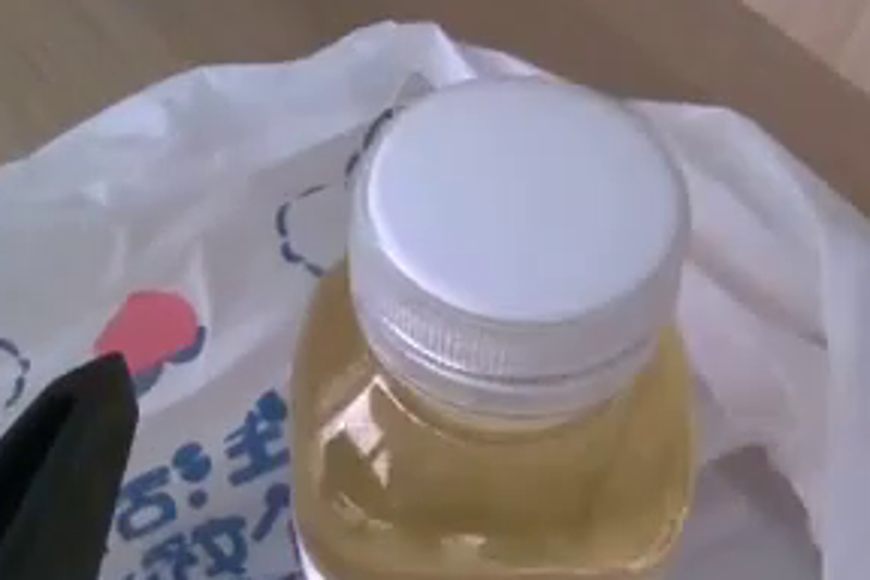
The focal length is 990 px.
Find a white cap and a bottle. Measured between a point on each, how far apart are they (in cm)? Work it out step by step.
White cap: at (518, 206), depth ≈ 10.4 cm
Bottle: at (490, 370), depth ≈ 10.5 cm
Offset in the image plane ≈ 1.7 cm
Depth offset = 10.5 - 10.4 = 0.1 cm
Total distance = √(offset in the image plane² + depth offset²) = √(1.7² + 0.1²) = 1.7 cm
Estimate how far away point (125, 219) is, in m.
0.203
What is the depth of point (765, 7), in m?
0.374
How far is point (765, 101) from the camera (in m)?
0.363
